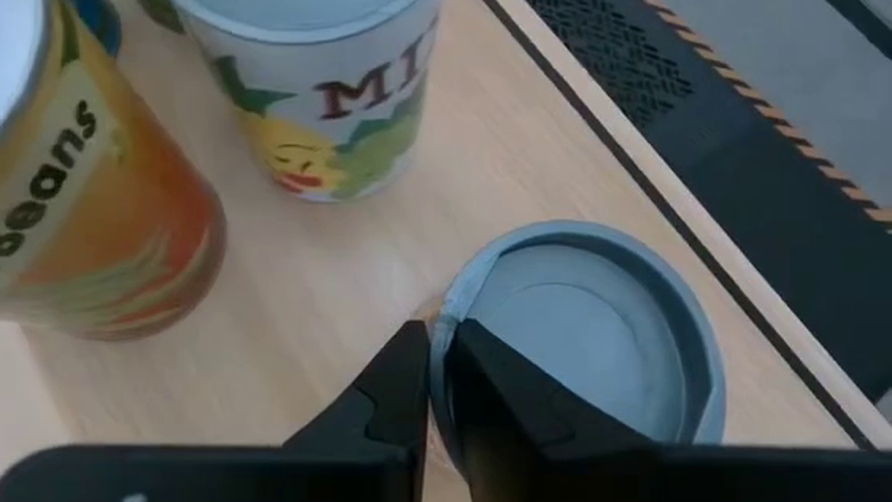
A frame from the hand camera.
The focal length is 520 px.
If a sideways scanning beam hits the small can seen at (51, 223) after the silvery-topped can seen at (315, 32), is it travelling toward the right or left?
left
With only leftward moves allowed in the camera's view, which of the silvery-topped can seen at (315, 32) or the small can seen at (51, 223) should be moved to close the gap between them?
the silvery-topped can
